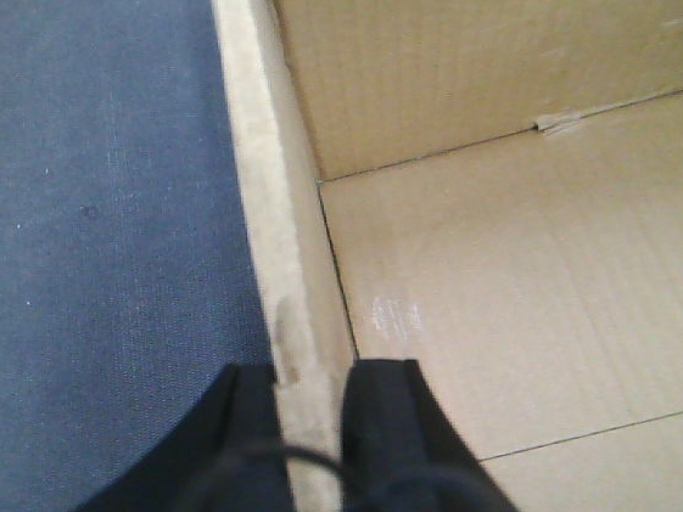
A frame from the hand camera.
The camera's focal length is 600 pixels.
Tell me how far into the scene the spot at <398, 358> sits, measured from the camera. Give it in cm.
27.4 cm
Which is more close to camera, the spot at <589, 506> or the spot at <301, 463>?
the spot at <301, 463>
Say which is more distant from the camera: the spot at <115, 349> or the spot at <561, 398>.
the spot at <115, 349>
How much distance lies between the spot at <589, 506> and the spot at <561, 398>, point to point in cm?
4.6 cm
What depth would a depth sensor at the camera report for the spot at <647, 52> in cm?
28.3 cm
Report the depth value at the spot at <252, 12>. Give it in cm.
12.1 cm
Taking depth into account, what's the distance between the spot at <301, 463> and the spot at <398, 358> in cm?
19.6 cm
